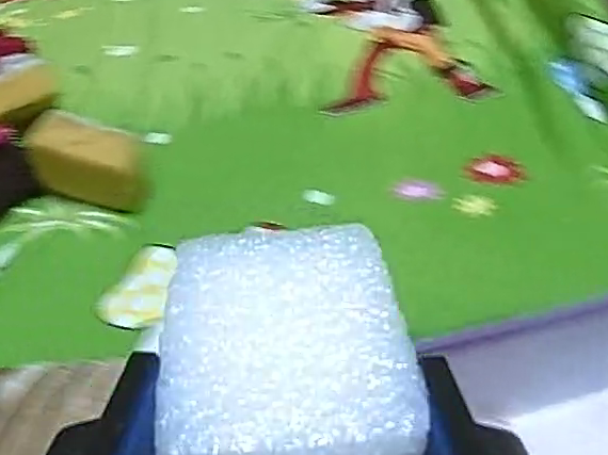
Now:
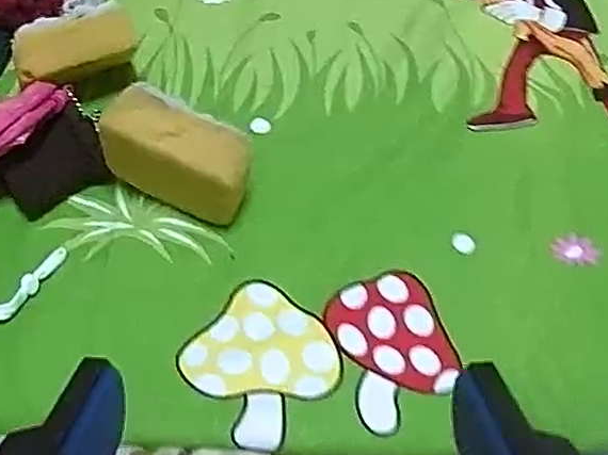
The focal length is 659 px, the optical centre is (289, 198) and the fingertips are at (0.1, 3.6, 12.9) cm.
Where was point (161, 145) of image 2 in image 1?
[75, 151]
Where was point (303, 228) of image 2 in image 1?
[193, 204]
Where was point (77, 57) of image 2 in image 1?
[13, 103]
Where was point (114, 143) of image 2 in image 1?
[41, 156]
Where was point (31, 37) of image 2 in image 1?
out of view
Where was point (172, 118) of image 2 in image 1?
[84, 132]
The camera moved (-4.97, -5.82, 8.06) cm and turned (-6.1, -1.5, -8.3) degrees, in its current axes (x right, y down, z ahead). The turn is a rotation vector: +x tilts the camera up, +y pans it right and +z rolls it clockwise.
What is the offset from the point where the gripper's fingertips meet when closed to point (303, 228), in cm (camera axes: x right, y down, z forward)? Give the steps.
In image 1: (193, 204)
Lens distortion: small
With the camera's turn undone = (193, 204) rotated by (6.1, 1.5, 8.3) degrees = (215, 121)
Parallax in y = 121 − 228 = -107 px
Pixels from centre = 121 − 198 = -77 px
Depth = (focal length × move down − pixels from centre × move ahead) / parallax = (659 × (-5.82) − (-77) × 8.06) / (-107) = (-3835.38 − (-620.62)) / (-107) = -3214.76 / (-107) = 30.0 cm
Right of the camera = (x − centre x) × depth / focal length = (303 − 289) × 30.0 / 659 = 0.6 cm
Down from the camera = (y − centre y) × depth / focal length = (228 − 198) × 30.0 / 659 = 1.4 cm
Offset = (right, down, depth) − fingertips = (0.6, 1.4, 30.0) − (0.1, 3.6, 12.9) = (0.5, -2.2, 17.1) cm
Between the fingers? no
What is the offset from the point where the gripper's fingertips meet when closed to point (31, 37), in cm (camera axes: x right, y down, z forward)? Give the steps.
In image 1: out of view, so can't triangulate
Estimated depth ≈ 31.1 cm
Right of the camera ≈ -13.2 cm
Down from the camera ≈ -8.2 cm
Offset = (right, down, depth) − fingertips = (-13.2, -8.2, 31.1) − (0.1, 3.6, 12.9) = (-13.3, -11.8, 18.2) cm
Between the fingers? no
